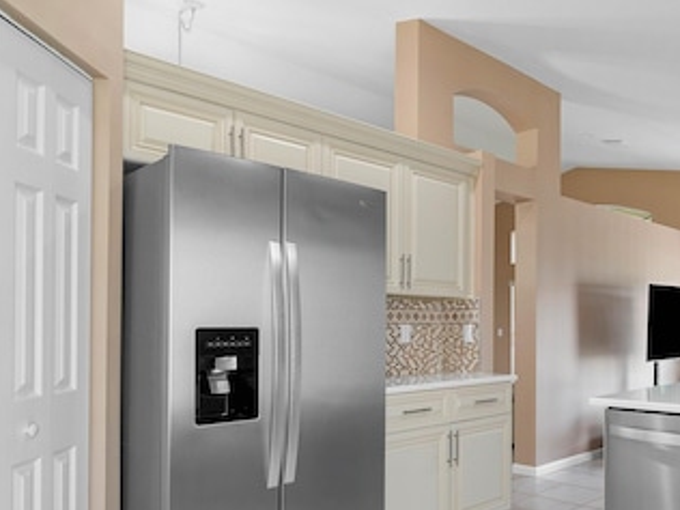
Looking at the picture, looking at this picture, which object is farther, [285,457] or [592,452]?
[592,452]

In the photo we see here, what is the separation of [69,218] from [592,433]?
4837mm

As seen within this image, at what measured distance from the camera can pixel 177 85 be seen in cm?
292

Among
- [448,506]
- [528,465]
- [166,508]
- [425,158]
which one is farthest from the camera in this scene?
[528,465]

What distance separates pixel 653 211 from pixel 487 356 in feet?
15.3

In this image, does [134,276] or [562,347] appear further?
[562,347]

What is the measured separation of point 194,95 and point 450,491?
2.25 meters

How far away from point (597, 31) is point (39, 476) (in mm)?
3568

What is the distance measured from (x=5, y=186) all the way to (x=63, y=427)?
75 centimetres

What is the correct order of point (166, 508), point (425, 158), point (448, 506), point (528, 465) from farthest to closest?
1. point (528, 465)
2. point (425, 158)
3. point (448, 506)
4. point (166, 508)

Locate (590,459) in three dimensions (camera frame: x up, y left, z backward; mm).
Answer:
(-1836, -2251, -5384)

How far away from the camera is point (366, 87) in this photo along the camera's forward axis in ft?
18.5

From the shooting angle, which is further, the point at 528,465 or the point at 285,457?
the point at 528,465

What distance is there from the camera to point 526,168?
4972 millimetres

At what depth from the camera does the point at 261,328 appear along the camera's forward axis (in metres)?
2.41

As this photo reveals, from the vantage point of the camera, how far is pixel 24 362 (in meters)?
2.03

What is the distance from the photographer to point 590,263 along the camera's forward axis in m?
5.65

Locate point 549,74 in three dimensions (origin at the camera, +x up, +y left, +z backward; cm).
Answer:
(134, -158, -481)

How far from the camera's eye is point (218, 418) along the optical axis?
2295mm

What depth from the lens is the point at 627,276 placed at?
6.11 meters

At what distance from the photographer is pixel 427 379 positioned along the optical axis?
364 cm

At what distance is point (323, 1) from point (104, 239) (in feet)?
7.48

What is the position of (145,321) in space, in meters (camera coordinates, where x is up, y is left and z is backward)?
(-0.24, 0.65, -2.37)
